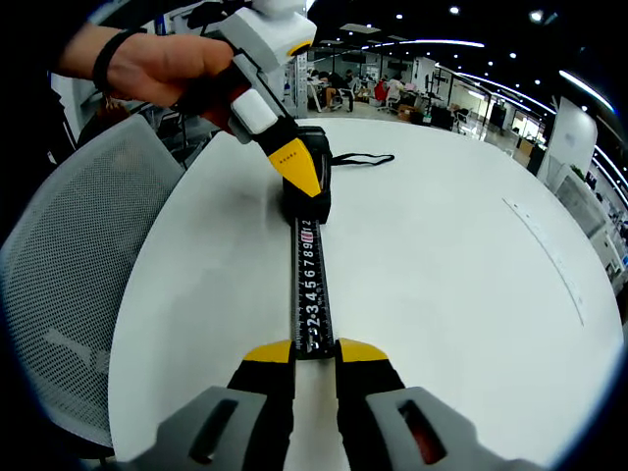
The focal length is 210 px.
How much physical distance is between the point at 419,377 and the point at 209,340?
0.502ft

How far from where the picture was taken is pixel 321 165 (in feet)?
0.610

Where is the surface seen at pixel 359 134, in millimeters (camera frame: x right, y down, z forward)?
(99, -253, 435)

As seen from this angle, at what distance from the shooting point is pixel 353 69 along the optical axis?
4.062 metres

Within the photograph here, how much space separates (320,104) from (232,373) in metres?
4.614

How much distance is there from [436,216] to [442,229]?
23 millimetres

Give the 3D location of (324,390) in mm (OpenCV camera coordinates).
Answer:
(4, 93, 107)

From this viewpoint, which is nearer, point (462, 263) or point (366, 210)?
point (462, 263)

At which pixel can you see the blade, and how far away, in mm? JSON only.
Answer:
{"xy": [312, 286], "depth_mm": 147}

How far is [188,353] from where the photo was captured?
4.58 inches

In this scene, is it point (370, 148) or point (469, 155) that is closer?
point (370, 148)

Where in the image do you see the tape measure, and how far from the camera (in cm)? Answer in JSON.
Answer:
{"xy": [312, 208], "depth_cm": 19.7}

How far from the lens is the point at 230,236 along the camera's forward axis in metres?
0.200

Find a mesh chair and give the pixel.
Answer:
(79, 266)

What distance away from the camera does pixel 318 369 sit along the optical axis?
0.116 m

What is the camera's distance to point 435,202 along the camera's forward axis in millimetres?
249

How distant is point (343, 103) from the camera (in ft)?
12.299

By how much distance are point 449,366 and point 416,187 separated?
0.243 metres

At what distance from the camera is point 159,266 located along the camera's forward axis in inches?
6.69

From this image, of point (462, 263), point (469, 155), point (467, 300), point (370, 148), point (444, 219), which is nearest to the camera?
point (467, 300)
